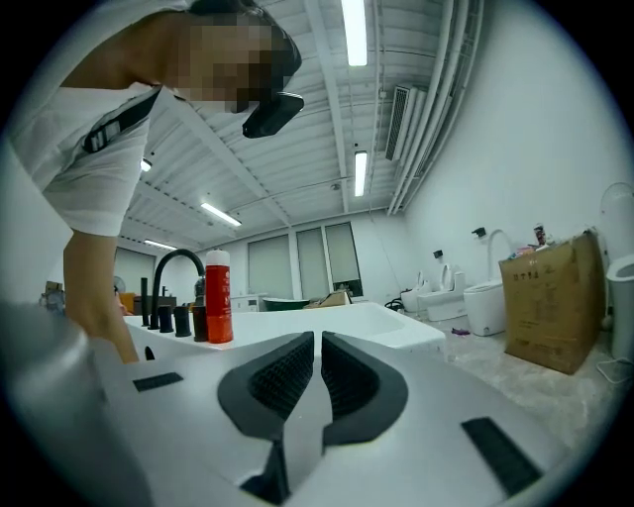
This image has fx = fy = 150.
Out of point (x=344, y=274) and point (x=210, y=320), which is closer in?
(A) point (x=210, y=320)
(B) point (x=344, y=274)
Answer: (A) point (x=210, y=320)
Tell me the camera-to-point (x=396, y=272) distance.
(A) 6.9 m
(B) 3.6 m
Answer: (B) 3.6 m
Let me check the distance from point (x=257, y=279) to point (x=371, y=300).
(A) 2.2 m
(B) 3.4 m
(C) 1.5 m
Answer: (B) 3.4 m
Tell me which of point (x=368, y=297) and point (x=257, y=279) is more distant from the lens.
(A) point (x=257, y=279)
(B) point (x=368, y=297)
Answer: (A) point (x=257, y=279)
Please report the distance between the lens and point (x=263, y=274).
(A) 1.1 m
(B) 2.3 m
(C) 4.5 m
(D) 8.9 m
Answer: (C) 4.5 m
